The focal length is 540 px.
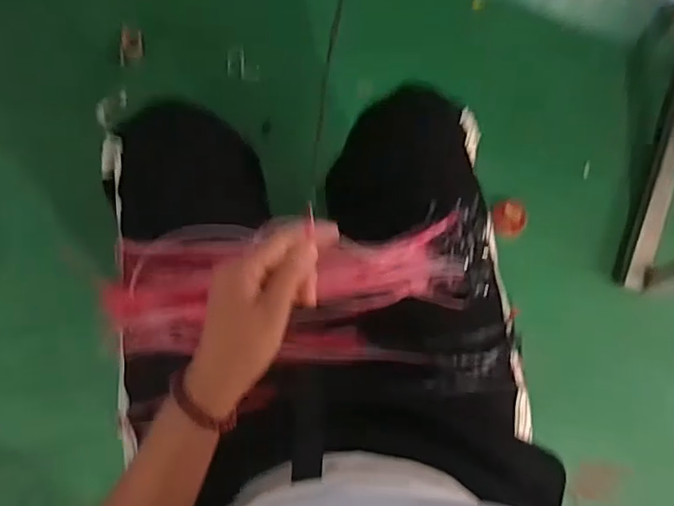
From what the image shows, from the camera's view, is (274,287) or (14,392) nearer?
(274,287)

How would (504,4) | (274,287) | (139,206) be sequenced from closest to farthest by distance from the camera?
(274,287) < (139,206) < (504,4)

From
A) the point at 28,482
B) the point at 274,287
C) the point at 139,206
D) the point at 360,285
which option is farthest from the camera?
the point at 28,482

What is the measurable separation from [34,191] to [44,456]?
1.713ft

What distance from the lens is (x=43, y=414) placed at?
1027 millimetres

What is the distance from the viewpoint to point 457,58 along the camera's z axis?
1.133 m

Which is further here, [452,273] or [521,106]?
[521,106]

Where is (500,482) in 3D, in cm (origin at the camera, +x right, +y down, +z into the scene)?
(13.8, 19.4, 44.6)

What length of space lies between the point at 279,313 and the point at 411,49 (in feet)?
3.028

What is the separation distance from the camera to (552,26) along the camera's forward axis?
1073mm

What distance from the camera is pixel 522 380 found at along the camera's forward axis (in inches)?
20.97

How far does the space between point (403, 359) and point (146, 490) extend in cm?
23.9

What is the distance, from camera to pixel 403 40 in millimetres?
1142

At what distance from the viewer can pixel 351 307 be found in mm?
478

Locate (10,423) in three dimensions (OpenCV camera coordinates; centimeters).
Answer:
(-64.7, 33.9, 102.0)

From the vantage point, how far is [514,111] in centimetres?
111.1

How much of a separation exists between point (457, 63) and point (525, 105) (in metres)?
0.160

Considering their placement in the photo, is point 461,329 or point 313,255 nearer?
point 313,255

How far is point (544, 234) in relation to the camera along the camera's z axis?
1.118 meters

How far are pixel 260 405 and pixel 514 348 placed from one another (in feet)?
0.892

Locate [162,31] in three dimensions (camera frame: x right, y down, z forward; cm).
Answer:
(-33.9, -42.4, 107.1)

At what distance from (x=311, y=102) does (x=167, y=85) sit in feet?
0.944

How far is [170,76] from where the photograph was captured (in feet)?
3.579
